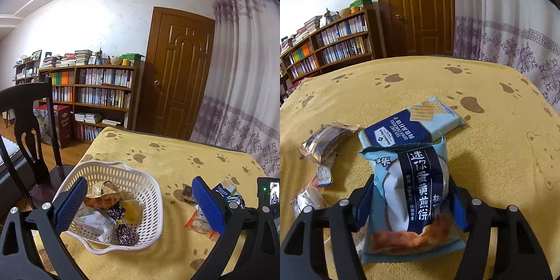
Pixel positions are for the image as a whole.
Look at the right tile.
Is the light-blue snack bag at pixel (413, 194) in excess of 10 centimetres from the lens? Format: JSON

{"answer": false}

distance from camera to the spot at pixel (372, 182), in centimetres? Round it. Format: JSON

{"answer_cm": 9}

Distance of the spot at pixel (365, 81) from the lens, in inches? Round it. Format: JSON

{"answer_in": 10}

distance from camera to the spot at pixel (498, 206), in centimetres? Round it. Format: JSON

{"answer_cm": 10}

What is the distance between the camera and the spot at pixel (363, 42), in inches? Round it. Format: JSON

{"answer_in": 40}

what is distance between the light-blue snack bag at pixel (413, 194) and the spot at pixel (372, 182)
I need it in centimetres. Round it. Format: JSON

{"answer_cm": 4}

